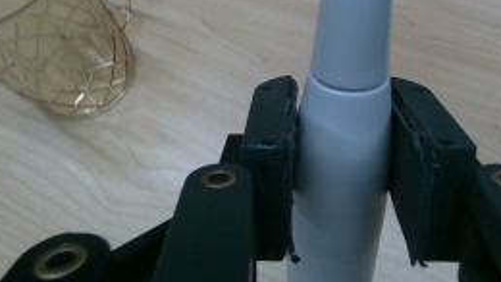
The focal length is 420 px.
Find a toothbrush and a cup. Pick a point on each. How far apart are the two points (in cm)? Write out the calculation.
Toothbrush: at (347, 114), depth ≈ 8.5 cm
Cup: at (18, 14), depth ≈ 18.6 cm
Difference across the image ≈ 14.1 cm
Depth difference = 18.6 - 8.5 = 10.1 cm
Distance = sqrt(difference across the image^2 + depth difference^2) = sqrt(14.1^2 + 10.1^2) = 17.3 cm
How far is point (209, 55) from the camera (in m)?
0.288
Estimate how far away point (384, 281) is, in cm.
21.6
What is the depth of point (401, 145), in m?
0.086
